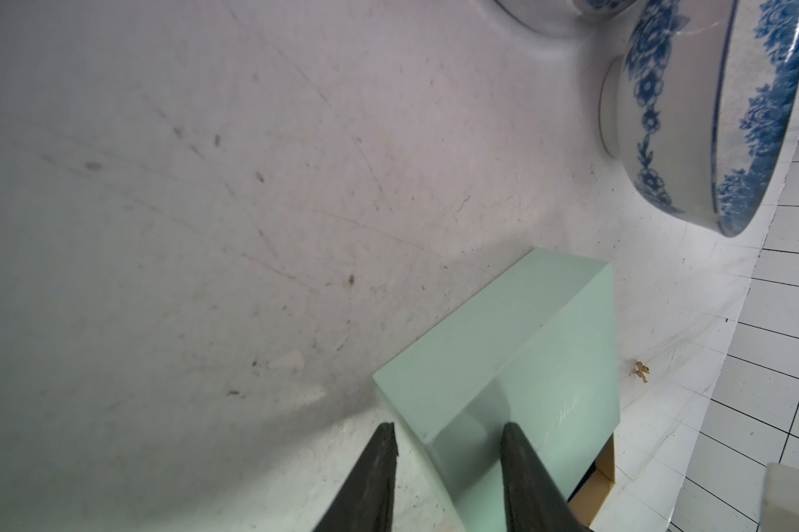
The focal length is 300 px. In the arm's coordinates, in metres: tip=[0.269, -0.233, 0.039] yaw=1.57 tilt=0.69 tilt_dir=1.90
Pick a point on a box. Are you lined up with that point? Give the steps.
Box: pixel (507, 331)
Where the gripper would land if lowered vertically: (434, 433)
Offset right in the image ≈ 0.026 m
Offset up in the image ≈ 0.028 m
Image right, in the arm's axes = (cos(yaw), sin(yaw)) = (cos(1.57), sin(1.57)) = (0.001, 1.000)
Image up, in the arm's axes = (-sin(yaw), cos(yaw)) = (-1.000, 0.001)
Move = offset right * image right + offset up * image up = 0.026 * (0.001, 1.000) + 0.028 * (-1.000, 0.001) = (-0.028, 0.026) m
Target = tip + move = (0.269, -0.233) + (-0.028, 0.026) = (0.241, -0.207) m
Length of the move = sqrt((-0.028)^2 + 0.026^2) = 0.038 m
Lined up (within 0.02 m)? 0.038 >= 0.02, so no
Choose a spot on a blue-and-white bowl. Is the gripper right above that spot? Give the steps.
Blue-and-white bowl: pixel (691, 116)
Where the gripper would land if lowered vertically: (434, 433)
Offset right in the image ≈ 0.085 m
Offset up in the image ≈ 0.092 m
Image right, in the arm's axes = (cos(yaw), sin(yaw)) = (cos(1.57), sin(1.57)) = (0.001, 1.000)
Image up, in the arm's axes = (-sin(yaw), cos(yaw)) = (-1.000, 0.001)
Move = offset right * image right + offset up * image up = 0.085 * (0.001, 1.000) + 0.092 * (-1.000, 0.001) = (-0.092, 0.085) m
Target = tip + move = (0.269, -0.233) + (-0.092, 0.085) = (0.177, -0.148) m
Length of the move = sqrt((-0.092)^2 + 0.085^2) = 0.125 m
Lined up (within 0.02 m)? 0.125 >= 0.02, so no
